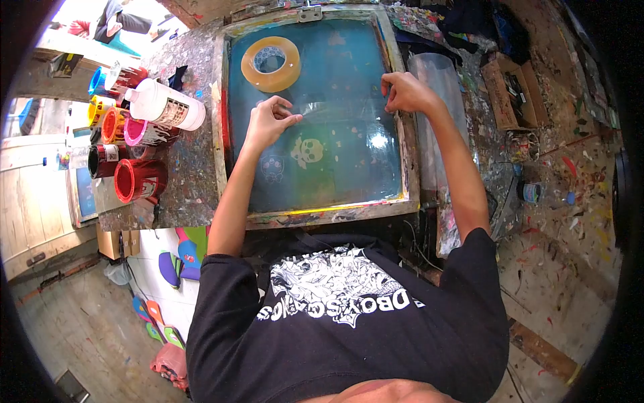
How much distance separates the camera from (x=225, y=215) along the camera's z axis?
1.177 feet

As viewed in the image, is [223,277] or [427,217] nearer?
[223,277]

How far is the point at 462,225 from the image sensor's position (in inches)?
12.07

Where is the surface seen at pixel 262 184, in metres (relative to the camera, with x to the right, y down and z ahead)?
(-0.121, -0.035, 0.471)

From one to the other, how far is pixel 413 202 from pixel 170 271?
154.0 cm

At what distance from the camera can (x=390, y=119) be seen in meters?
0.43

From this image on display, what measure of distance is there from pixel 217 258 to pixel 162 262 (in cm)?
127.5

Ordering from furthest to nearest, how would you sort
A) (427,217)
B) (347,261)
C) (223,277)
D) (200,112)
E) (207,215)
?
(427,217), (207,215), (200,112), (347,261), (223,277)

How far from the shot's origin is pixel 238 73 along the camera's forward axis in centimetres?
42.6

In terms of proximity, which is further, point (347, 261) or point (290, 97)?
point (290, 97)

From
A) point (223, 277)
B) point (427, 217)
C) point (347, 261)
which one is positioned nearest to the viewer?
point (223, 277)

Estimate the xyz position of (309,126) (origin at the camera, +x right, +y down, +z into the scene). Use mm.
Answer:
(-11, -166, 444)

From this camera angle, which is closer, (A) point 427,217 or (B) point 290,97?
(B) point 290,97

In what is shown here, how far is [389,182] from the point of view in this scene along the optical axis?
455 millimetres

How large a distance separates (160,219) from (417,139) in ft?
2.40

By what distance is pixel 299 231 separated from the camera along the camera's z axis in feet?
1.53

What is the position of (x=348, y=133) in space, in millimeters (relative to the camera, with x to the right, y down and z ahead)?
(76, -148, 442)

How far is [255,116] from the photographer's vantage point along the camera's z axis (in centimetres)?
37.5

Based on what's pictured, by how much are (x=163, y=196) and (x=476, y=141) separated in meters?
0.90

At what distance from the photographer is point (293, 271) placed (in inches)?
14.55

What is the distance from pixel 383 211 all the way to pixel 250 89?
429 mm

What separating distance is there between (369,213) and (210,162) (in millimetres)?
403

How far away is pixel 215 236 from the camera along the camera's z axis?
1.159 ft
